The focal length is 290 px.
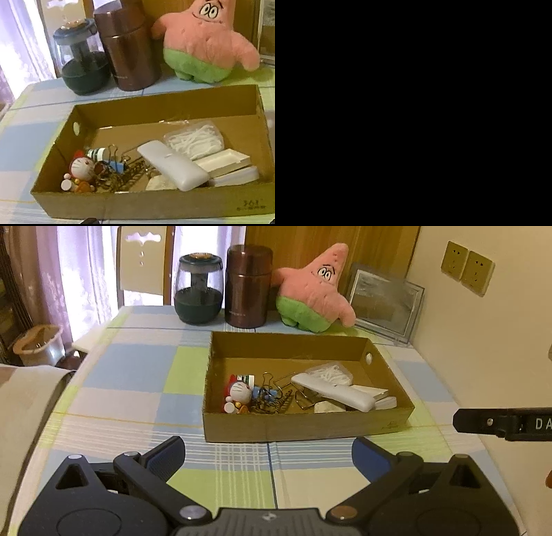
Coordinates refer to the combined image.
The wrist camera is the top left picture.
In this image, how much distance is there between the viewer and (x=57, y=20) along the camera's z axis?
139.9 cm

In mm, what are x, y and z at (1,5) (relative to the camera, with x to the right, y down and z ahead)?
(-840, -662, 1593)

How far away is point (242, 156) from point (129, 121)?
24.6cm

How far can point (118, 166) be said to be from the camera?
457 mm

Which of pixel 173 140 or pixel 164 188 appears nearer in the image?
pixel 164 188

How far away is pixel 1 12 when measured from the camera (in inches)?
64.03

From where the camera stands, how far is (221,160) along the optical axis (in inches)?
16.27

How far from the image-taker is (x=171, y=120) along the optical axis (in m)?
0.536

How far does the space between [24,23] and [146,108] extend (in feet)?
4.642

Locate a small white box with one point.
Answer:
[227,161]

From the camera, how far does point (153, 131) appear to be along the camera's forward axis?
1.742 ft

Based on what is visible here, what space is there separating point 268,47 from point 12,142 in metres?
0.606

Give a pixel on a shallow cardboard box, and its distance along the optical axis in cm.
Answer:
(145,206), 36.3 cm

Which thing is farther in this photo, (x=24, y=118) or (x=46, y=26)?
(x=46, y=26)

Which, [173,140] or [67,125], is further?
[67,125]

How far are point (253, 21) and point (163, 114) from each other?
0.307 metres

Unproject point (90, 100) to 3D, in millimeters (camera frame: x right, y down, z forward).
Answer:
(-110, -27, 687)

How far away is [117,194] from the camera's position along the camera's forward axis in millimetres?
356

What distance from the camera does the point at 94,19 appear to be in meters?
0.617

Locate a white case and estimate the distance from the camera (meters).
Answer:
[173, 165], 0.358 meters
